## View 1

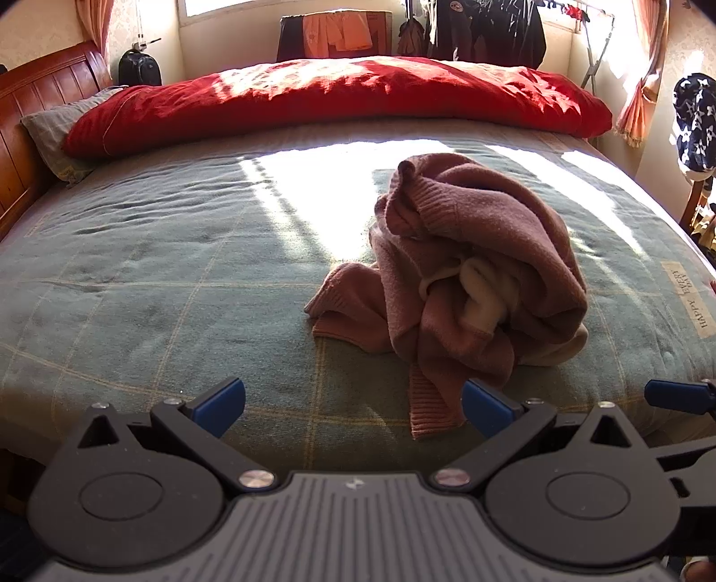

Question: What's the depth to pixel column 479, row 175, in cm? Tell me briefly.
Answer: Around 23.5 centimetres.

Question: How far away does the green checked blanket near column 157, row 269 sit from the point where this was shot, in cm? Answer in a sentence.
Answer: Its depth is about 39.7 centimetres.

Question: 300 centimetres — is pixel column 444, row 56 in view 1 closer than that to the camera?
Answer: Yes.

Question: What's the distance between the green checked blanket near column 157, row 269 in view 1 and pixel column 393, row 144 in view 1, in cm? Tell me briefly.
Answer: Best guess: 52.4 centimetres.

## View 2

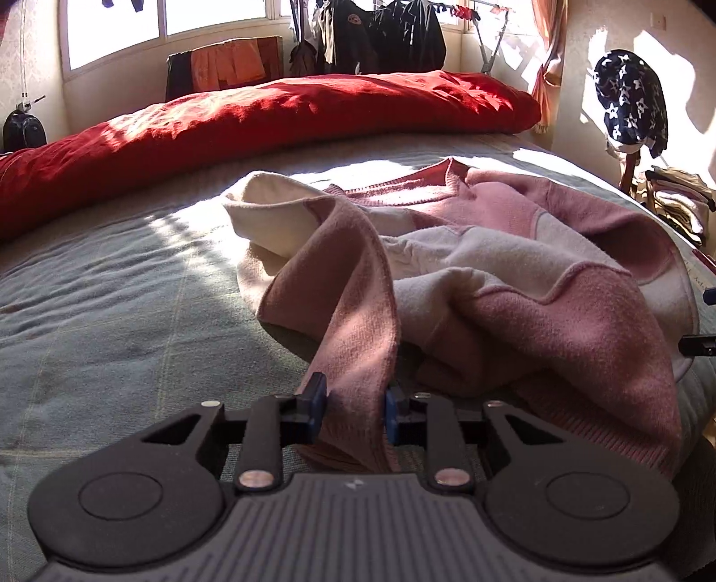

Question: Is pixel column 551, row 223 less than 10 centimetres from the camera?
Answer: No.

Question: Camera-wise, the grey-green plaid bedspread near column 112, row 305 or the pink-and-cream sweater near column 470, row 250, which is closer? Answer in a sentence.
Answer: Pretty sure it's the pink-and-cream sweater.

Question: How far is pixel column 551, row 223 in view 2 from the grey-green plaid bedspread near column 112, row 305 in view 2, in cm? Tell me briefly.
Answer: About 44.3 centimetres, straight-line.

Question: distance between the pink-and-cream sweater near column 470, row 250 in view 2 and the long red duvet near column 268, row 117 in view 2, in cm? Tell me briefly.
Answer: Roughly 58.1 centimetres.

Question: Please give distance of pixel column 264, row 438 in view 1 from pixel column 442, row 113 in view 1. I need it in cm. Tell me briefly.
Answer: 85.8 centimetres

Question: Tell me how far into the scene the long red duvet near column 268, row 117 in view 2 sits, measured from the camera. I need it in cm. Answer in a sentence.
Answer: That's 61.0 centimetres.

